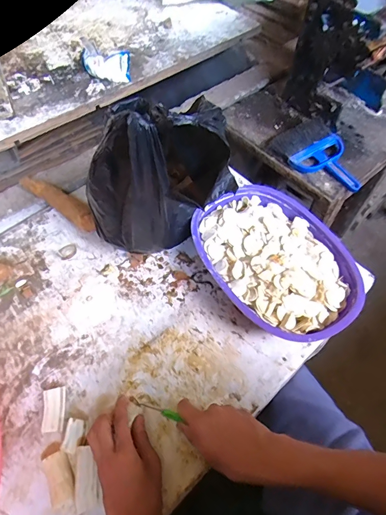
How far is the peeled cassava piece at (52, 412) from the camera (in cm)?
49.8
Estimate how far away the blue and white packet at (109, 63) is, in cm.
89.6
